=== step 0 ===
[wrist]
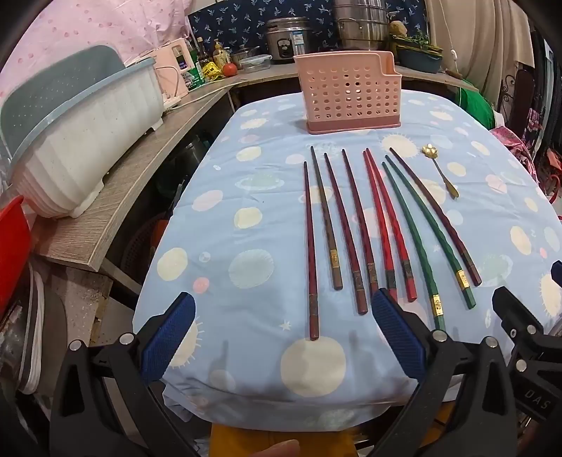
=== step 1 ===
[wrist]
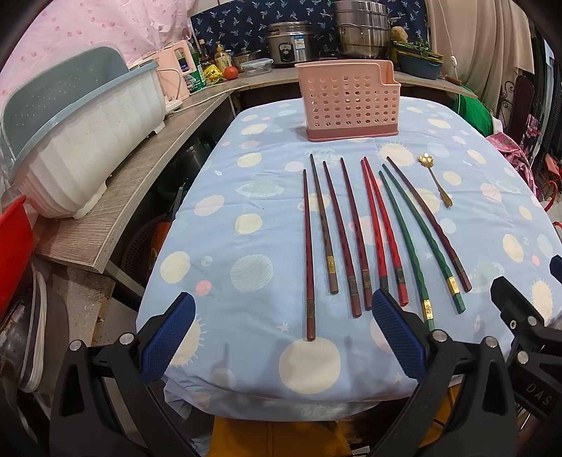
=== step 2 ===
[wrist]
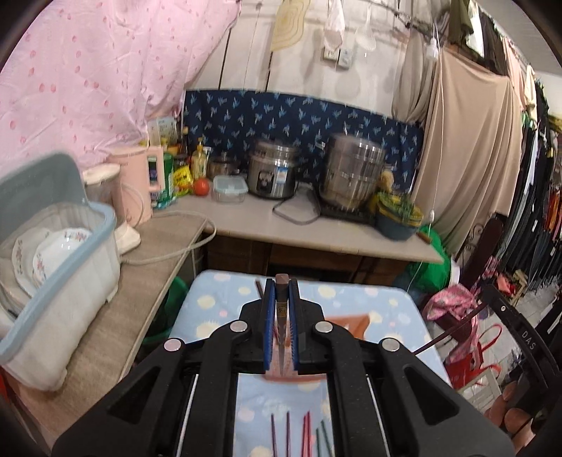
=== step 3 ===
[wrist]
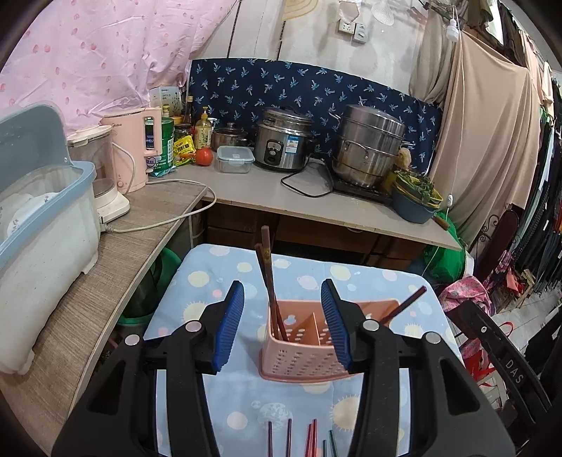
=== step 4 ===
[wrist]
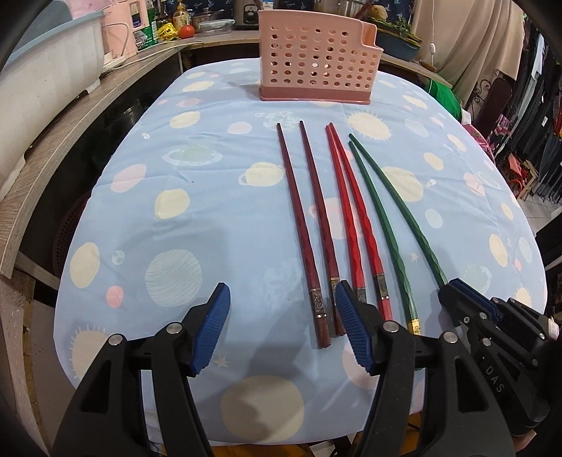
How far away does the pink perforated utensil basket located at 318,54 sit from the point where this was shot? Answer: ~223 mm
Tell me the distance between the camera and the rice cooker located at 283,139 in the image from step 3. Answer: ~830 mm
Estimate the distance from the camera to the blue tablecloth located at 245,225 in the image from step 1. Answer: ~273 mm
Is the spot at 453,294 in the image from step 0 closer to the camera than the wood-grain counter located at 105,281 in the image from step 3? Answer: Yes
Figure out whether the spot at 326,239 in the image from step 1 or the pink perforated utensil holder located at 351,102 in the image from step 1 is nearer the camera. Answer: The spot at 326,239 in the image from step 1
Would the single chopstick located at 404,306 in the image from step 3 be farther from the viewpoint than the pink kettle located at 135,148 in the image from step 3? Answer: No
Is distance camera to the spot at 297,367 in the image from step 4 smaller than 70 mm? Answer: No
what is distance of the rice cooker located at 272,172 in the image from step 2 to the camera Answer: ~944 mm
